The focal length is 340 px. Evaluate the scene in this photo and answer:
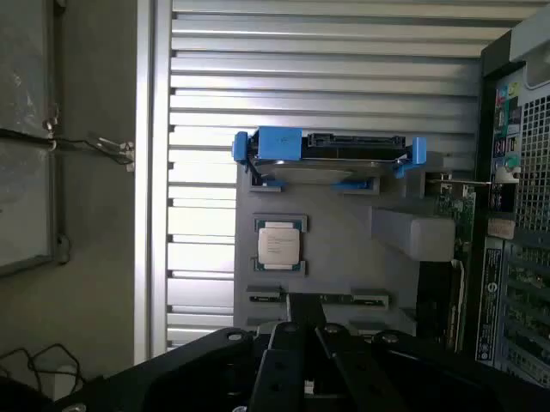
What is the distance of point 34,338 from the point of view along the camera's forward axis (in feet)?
4.068

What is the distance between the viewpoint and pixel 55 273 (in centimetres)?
121.8

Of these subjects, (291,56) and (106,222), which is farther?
(106,222)

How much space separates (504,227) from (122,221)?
115.8 cm

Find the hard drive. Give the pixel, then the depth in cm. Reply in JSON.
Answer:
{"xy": [330, 154], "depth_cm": 20.9}

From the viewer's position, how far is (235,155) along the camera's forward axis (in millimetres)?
203

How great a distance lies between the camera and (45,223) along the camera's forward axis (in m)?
1.118

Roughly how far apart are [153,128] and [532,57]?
364 millimetres

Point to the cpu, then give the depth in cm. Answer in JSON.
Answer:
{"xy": [280, 245], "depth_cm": 34.7}

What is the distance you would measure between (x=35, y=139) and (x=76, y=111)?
23.4 centimetres

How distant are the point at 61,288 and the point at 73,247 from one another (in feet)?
0.529

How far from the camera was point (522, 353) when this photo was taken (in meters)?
0.320

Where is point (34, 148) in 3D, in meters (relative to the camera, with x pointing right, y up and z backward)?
(-0.753, 0.195, -1.051)

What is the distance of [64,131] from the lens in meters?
1.172

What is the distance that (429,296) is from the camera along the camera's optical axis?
32.0cm

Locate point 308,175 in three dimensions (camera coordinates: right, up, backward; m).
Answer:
(0.029, 0.029, -0.280)

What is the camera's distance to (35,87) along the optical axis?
1061 mm

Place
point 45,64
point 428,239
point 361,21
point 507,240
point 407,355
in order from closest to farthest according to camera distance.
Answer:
1. point 407,355
2. point 428,239
3. point 507,240
4. point 361,21
5. point 45,64

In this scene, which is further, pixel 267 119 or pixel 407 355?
pixel 267 119
